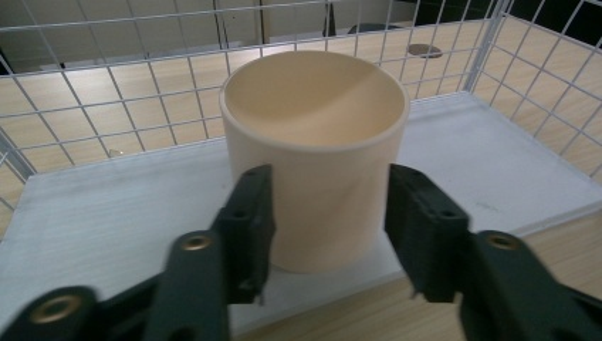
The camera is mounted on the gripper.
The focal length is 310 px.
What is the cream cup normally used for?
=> Holding drinks
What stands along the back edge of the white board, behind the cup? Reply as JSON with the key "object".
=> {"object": "wire mesh panel"}
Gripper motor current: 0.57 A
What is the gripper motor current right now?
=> The gripper motor current is 0.57 A.
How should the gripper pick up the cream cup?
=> Close the fingers gently on both sides of it and keep it upright as you lift.
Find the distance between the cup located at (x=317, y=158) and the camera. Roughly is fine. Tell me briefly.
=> From where the picture was taken, the cup located at (x=317, y=158) is about 9cm away.
